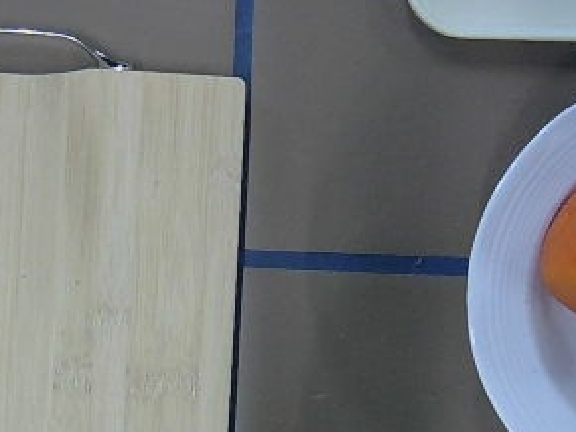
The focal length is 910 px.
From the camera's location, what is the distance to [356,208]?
501 millimetres

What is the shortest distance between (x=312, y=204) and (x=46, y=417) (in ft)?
0.60

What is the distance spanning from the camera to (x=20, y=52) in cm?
48.6

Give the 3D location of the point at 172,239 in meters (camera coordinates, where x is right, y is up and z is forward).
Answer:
(-0.061, -0.012, 0.480)

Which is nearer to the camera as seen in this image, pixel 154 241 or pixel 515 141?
pixel 154 241

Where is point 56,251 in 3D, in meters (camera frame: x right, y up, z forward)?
(-0.121, -0.018, 0.475)

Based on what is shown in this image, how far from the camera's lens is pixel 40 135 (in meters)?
0.48

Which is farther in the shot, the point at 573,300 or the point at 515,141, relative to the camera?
the point at 515,141

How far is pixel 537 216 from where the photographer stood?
467mm

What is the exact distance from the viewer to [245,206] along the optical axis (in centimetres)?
49.5

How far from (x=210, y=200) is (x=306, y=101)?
7.5 centimetres

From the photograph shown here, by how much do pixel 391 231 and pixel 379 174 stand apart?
32 millimetres

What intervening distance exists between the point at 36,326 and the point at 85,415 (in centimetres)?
5.4

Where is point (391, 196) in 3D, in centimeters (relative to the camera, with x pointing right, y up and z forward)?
(5.6, 1.0, 50.3)

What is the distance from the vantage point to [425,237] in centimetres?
50.4

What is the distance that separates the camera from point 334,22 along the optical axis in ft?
1.64

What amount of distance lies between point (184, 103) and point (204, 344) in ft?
0.42

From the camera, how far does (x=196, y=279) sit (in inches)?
18.92

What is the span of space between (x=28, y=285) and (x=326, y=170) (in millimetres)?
170

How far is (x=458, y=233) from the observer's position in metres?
0.51
